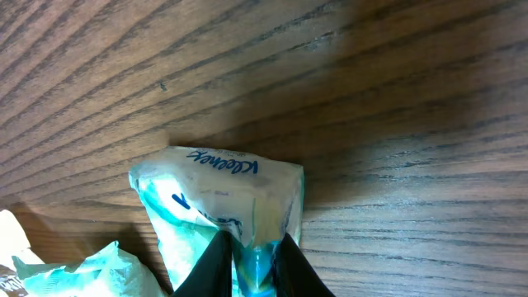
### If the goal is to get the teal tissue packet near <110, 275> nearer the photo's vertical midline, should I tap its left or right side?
left

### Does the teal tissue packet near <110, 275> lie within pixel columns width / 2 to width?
no

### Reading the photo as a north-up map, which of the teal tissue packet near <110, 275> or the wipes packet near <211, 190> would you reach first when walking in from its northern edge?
the wipes packet

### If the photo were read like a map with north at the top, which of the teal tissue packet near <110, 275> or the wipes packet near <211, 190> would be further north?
the wipes packet

